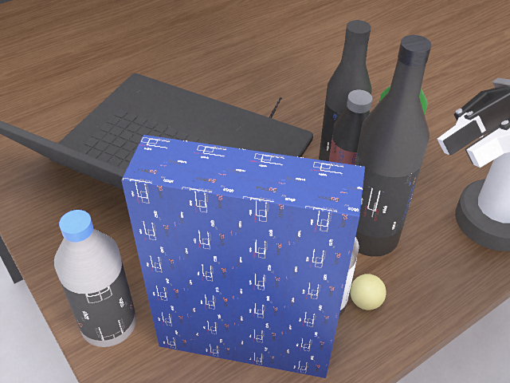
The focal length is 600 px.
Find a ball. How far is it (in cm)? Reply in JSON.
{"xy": [367, 291], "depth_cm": 70.8}
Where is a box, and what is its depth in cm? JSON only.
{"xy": [243, 250], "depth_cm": 53.1}
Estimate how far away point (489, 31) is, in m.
1.155
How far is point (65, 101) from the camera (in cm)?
100.3
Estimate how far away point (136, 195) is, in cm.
50.6
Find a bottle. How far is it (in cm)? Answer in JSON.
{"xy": [393, 152], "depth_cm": 65.4}
